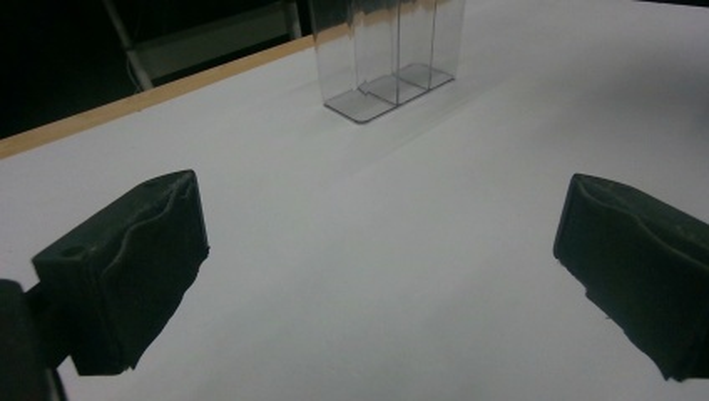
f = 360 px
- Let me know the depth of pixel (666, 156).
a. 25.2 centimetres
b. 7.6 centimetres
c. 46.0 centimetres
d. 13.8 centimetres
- a.
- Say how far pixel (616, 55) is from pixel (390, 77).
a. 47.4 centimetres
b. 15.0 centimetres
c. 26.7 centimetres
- c.
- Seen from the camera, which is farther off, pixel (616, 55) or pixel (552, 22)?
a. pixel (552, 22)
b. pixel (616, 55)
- a.
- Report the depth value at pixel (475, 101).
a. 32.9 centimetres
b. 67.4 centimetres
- a.
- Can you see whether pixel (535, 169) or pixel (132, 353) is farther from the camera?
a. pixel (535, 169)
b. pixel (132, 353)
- a.
